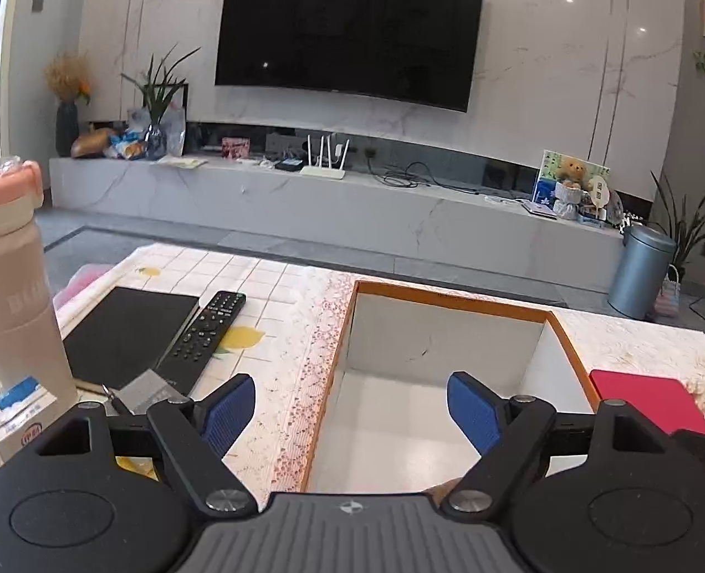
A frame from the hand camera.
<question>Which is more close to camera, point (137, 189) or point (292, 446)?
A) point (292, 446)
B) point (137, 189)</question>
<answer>A) point (292, 446)</answer>
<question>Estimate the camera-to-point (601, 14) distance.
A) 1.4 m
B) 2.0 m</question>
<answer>A) 1.4 m</answer>
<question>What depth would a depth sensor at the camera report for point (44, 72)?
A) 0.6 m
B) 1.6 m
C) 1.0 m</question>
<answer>B) 1.6 m</answer>
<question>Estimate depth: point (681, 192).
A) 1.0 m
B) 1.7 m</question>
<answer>B) 1.7 m</answer>
